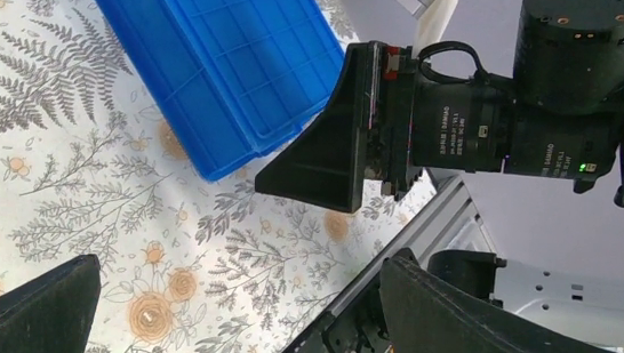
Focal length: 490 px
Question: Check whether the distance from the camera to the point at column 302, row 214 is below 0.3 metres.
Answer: no

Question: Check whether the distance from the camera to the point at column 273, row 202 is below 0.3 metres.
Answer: no

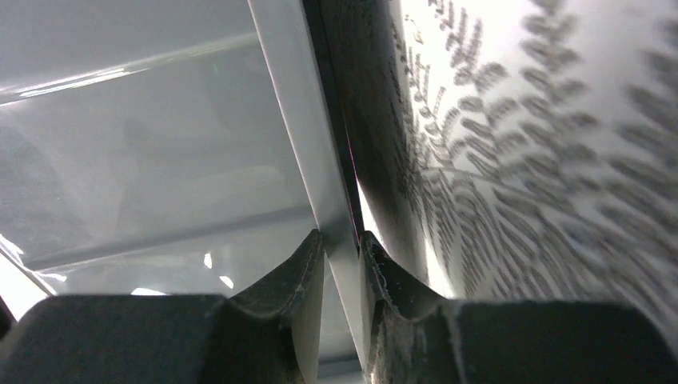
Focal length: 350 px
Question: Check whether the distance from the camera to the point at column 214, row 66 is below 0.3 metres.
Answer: yes

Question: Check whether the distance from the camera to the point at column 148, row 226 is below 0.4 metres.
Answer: yes

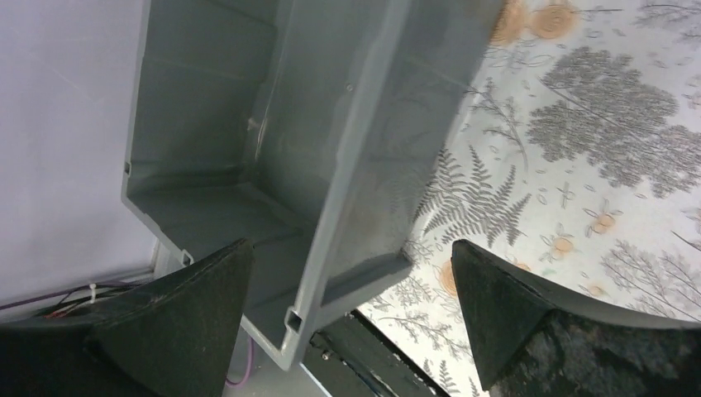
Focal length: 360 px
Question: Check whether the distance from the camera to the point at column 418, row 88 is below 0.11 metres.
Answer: no

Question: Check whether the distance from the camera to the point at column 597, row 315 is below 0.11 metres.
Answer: yes

